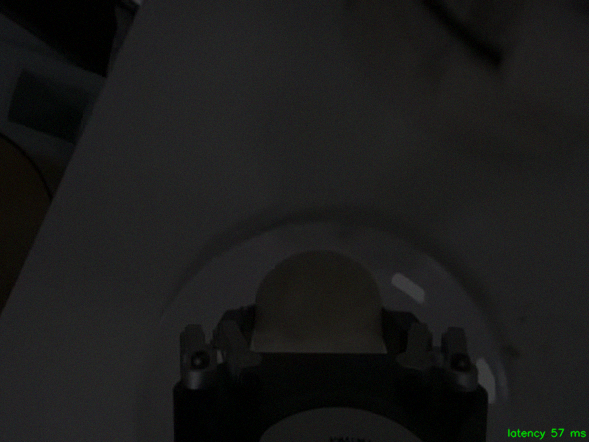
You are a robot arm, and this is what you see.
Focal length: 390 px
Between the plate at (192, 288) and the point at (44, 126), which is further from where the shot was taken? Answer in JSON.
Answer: {"estimate": "point at (44, 126)"}
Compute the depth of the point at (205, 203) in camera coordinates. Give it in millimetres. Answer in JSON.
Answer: {"estimate_mm": 365}
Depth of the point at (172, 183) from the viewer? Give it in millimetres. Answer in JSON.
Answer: {"estimate_mm": 366}
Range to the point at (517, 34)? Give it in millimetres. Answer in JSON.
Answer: {"estimate_mm": 181}
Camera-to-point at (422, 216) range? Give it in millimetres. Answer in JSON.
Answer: {"estimate_mm": 370}
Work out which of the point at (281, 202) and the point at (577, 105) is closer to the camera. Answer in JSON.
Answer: {"estimate": "point at (577, 105)"}
